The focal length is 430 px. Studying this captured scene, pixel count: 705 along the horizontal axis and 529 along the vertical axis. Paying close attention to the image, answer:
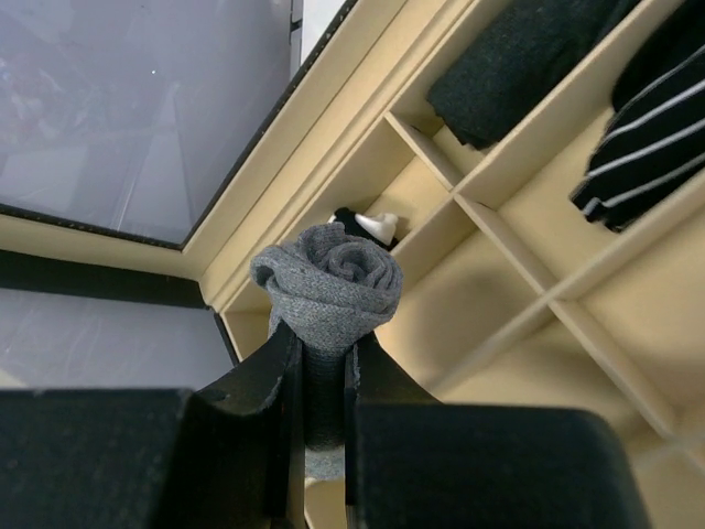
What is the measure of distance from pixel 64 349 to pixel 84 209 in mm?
82

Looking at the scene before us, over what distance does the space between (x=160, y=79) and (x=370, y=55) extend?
155mm

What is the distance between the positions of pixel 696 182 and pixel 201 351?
0.296m

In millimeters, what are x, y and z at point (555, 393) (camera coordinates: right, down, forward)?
(92, 57, 192)

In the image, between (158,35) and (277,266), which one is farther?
(158,35)

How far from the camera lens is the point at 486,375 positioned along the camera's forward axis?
212 mm

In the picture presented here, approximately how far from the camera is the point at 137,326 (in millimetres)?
279

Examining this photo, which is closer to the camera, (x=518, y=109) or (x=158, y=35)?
(x=518, y=109)

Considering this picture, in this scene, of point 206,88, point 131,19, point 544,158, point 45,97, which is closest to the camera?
point 544,158

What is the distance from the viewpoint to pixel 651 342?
171 millimetres

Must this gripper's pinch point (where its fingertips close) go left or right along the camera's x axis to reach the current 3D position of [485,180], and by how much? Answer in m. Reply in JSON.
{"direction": "right", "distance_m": 0.064}

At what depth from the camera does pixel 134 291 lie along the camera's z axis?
0.838 feet

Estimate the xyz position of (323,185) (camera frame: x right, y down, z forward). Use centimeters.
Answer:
(-1.5, -4.4, 23.5)

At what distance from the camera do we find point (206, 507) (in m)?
0.035

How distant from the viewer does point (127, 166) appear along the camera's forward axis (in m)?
0.262

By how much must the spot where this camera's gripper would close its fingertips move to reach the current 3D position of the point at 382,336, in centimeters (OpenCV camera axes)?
(2.5, 2.3, 10.3)

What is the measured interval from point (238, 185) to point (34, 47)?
0.408 feet

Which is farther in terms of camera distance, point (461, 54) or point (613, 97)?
point (461, 54)

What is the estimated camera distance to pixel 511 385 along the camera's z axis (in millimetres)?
204

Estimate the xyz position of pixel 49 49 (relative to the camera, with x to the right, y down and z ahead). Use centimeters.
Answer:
(-16.3, -11.8, 23.0)

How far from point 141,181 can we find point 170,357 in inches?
4.69

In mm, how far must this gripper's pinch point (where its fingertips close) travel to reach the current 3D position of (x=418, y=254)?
78

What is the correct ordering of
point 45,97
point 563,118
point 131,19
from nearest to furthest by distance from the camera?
1. point 563,118
2. point 45,97
3. point 131,19

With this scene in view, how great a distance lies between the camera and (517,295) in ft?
0.679

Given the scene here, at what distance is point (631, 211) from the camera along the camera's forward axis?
159 millimetres

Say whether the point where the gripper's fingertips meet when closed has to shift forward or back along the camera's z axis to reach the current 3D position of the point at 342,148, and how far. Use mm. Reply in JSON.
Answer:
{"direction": "forward", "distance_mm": 76}

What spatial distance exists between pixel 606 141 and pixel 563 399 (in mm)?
110
